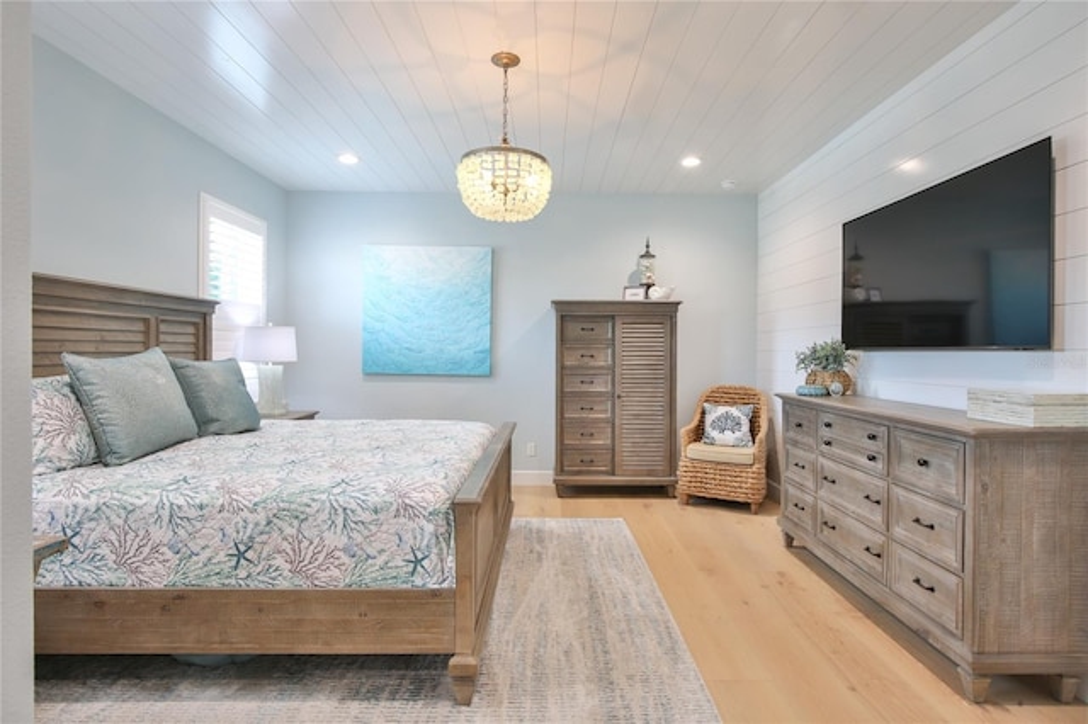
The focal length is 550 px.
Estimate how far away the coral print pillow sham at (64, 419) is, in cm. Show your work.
Endpoints: (64, 375), (64, 470)
Actual span ≈ 35.9 cm
Span in pixels = 470 - 375 = 95 px
Distance = focal length × actual span / span in pixels = 550 × 35.9 / 95 = 207.8 cm
